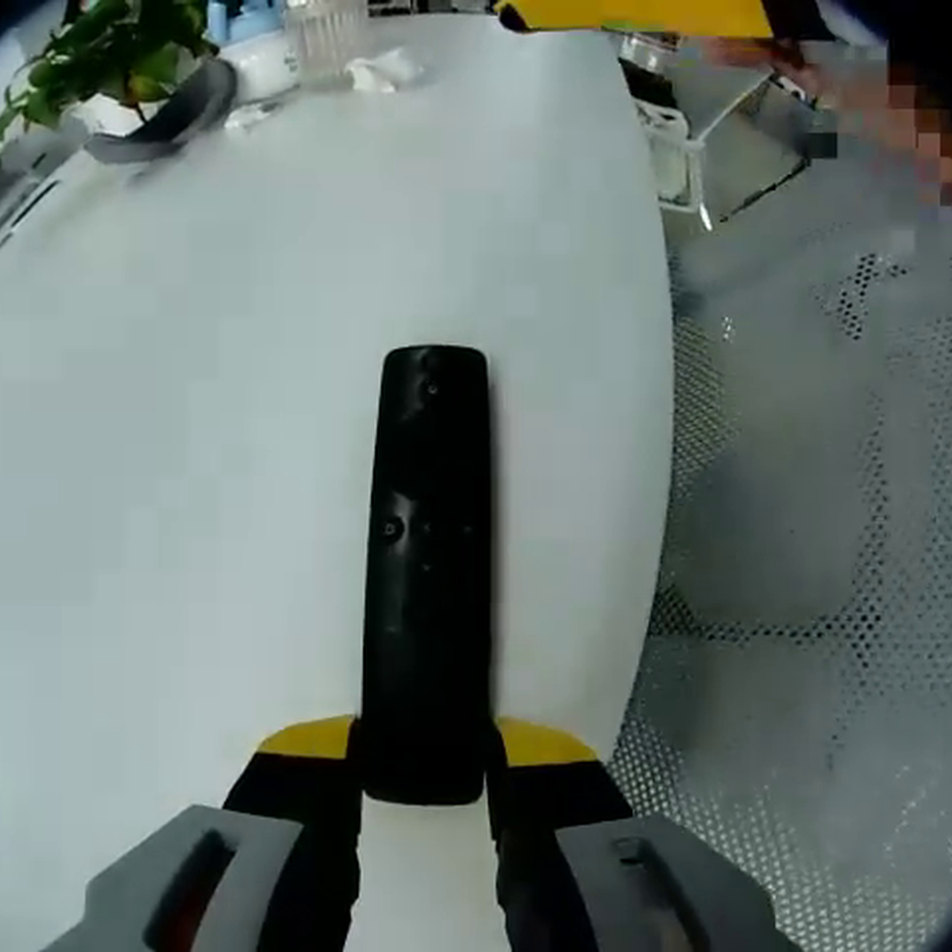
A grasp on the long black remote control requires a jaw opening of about 3.6 centimetres.
